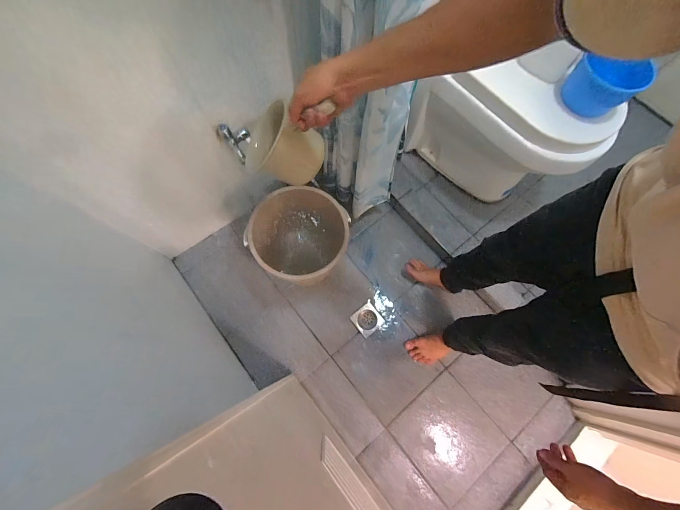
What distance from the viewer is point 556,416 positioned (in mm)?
933

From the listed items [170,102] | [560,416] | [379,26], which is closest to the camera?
[379,26]

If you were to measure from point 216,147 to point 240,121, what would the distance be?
10.4cm

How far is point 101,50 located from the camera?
52.3cm

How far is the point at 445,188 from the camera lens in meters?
1.238

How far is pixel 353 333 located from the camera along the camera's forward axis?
3.431ft

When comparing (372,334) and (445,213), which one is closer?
(372,334)

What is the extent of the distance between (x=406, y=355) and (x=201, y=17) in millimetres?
1060

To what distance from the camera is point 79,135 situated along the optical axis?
0.607 meters

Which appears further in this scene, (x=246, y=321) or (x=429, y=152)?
(x=429, y=152)

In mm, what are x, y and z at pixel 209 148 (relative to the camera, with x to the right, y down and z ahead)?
(-364, -296, 807)

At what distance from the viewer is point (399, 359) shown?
101.3 cm

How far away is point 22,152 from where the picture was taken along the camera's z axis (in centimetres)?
57.3

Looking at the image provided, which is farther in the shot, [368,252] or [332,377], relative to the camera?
[368,252]

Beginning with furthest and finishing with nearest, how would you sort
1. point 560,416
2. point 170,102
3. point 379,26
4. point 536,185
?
point 536,185 > point 560,416 > point 170,102 > point 379,26

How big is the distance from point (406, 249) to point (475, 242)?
0.870 feet

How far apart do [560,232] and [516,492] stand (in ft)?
2.674

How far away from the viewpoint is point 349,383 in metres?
0.987

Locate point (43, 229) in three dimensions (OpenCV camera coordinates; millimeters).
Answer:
(-831, -70, 811)

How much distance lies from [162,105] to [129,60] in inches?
3.93

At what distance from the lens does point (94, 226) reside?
2.932 ft

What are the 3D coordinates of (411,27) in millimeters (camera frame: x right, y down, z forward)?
(86, -272, 347)

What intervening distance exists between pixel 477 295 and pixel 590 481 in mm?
686
